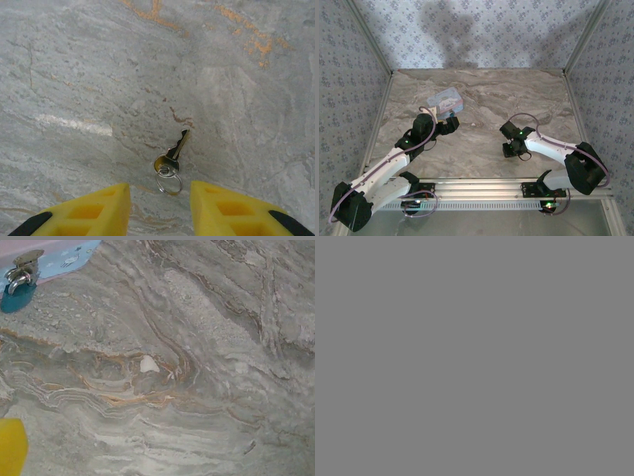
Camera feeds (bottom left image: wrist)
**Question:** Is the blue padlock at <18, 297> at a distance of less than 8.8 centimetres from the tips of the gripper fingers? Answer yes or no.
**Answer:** no

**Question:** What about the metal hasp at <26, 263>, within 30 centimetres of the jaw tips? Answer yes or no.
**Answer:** yes

